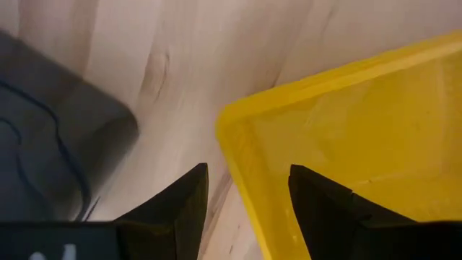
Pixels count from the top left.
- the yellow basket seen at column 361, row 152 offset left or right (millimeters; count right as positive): 94
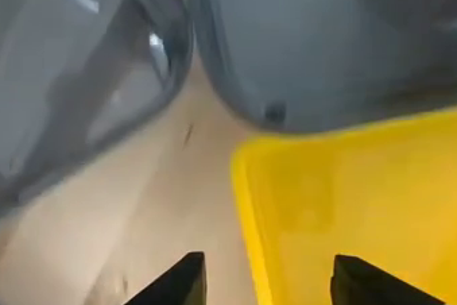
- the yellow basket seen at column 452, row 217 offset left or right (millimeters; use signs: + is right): 93
